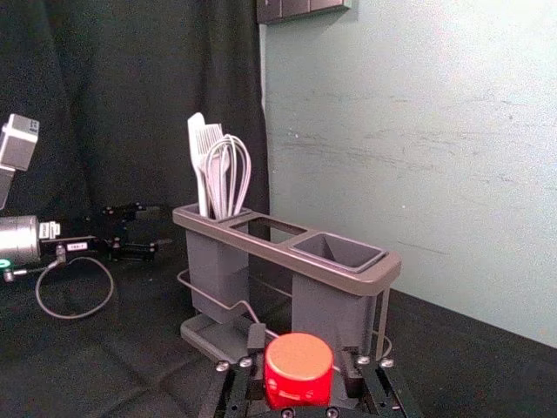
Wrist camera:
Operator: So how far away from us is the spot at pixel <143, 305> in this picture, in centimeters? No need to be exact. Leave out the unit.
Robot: 47
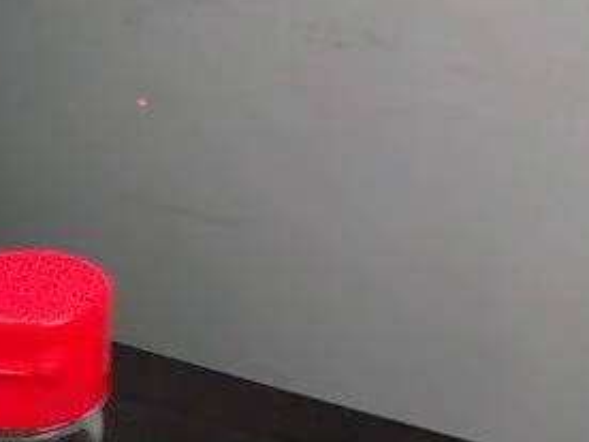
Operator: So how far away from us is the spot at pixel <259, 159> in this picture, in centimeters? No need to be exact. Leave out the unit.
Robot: 72
